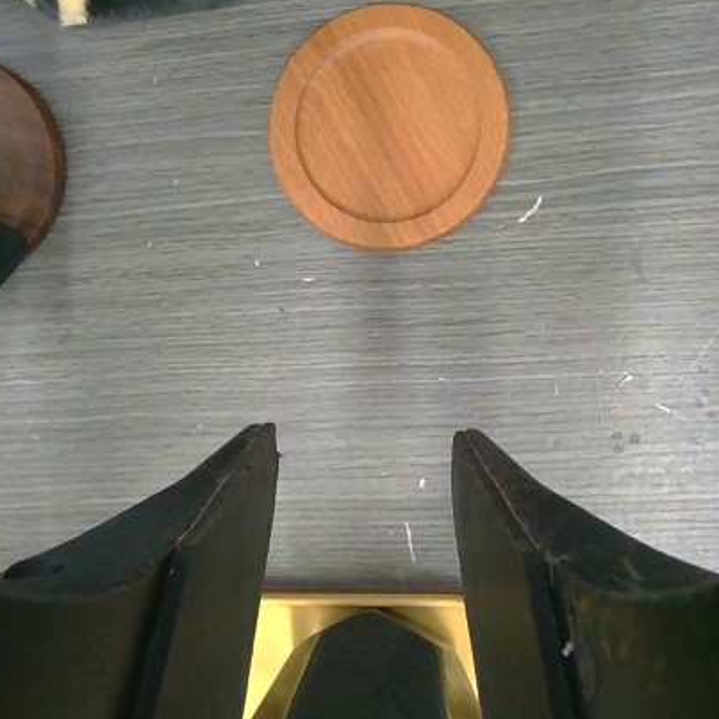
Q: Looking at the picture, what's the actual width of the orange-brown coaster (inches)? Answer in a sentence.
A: A gripper closing on the orange-brown coaster needs an opening of about 3.5 in.
